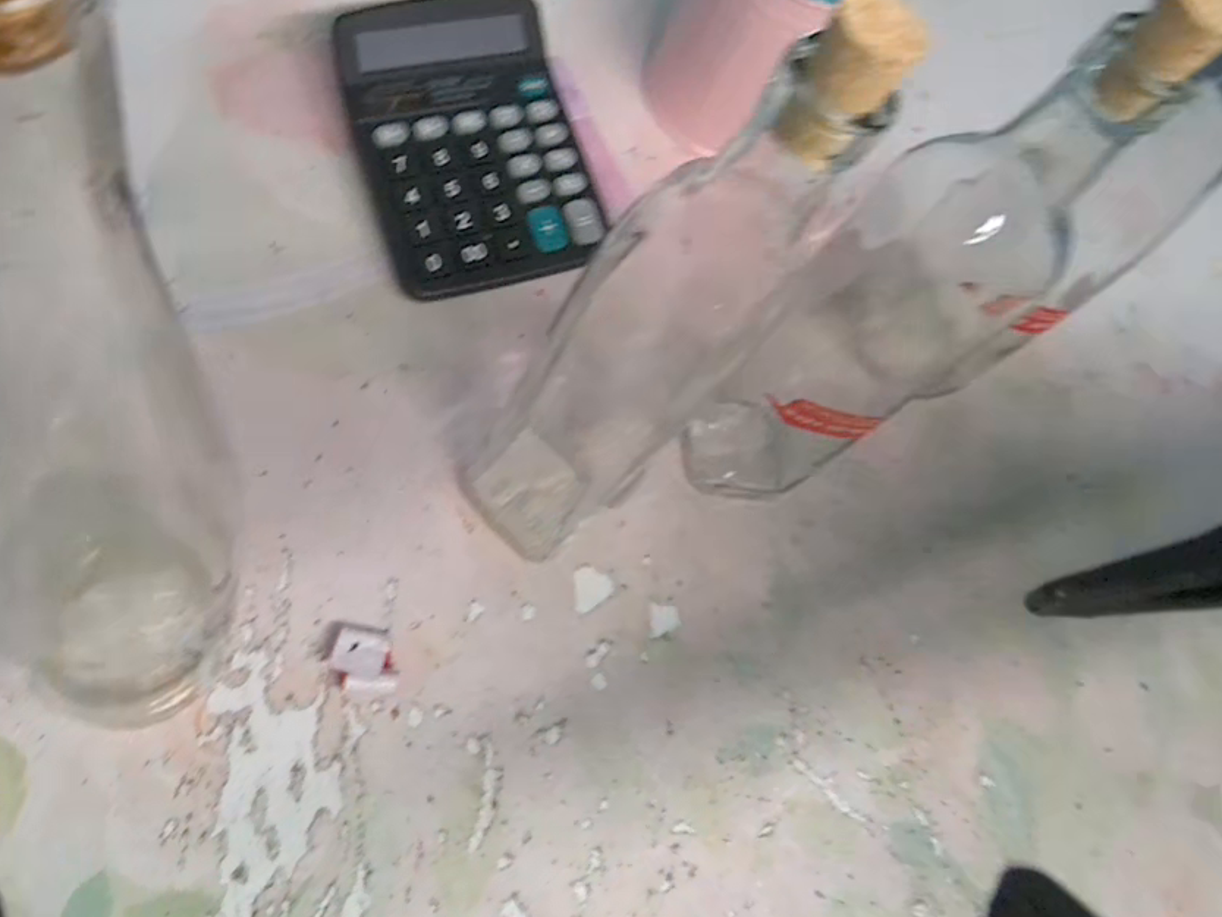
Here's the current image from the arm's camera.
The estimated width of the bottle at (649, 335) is 48 millimeters.
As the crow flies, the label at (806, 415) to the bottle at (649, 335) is 129 millimeters.
